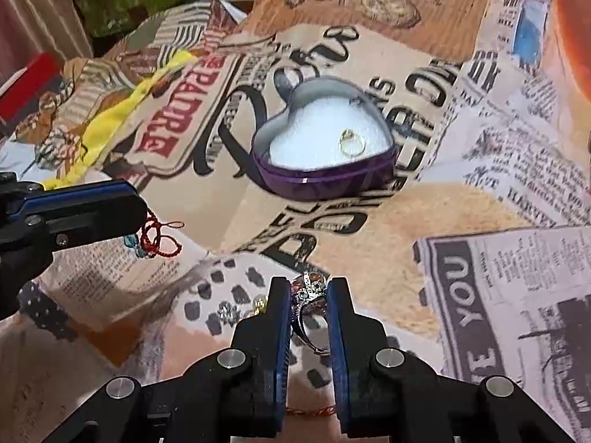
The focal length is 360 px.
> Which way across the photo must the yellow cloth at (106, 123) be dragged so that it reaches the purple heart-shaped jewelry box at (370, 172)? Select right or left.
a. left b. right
b
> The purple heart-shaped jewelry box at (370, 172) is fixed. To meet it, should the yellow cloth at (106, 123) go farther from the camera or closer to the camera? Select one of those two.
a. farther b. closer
b
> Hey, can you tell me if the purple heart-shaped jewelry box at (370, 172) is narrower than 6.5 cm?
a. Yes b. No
b
